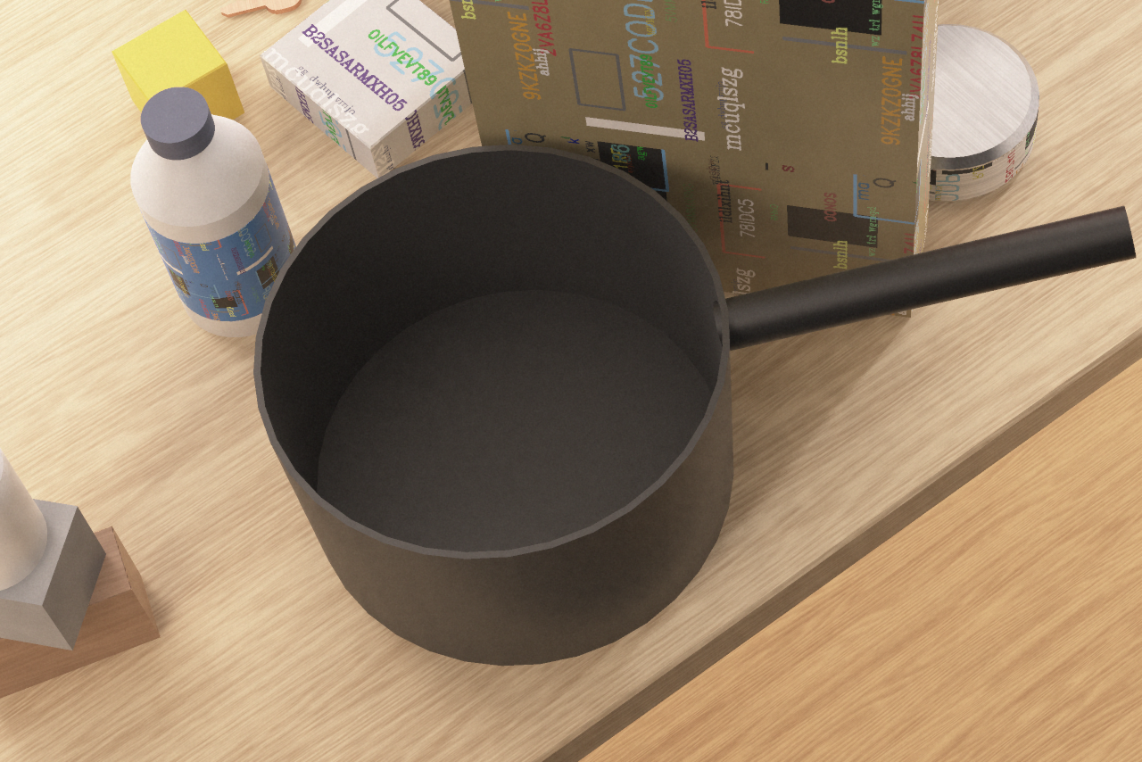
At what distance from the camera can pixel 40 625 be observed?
102.5 cm

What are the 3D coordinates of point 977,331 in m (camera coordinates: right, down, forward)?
(0.188, -0.023, 1.136)

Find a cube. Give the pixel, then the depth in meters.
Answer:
(177,65), 1.205 meters

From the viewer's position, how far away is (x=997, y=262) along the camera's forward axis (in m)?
0.997

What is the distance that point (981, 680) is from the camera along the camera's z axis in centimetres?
185.5

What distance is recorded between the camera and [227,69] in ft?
3.959

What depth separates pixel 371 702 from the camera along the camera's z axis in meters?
1.074

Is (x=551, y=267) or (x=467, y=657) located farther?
(x=551, y=267)

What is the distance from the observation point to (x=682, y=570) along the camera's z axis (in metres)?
1.068

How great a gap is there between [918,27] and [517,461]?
0.950ft

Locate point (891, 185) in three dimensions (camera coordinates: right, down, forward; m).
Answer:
(0.137, -0.084, 1.052)

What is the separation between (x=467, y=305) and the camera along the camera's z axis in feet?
3.824

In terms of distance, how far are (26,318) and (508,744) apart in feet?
1.083

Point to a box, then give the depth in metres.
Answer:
(372, 76), 1.208 metres

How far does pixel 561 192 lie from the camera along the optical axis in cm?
109.2

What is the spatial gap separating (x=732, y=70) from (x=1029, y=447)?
100.4cm

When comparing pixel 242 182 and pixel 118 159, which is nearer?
pixel 242 182

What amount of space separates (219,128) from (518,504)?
0.703 feet
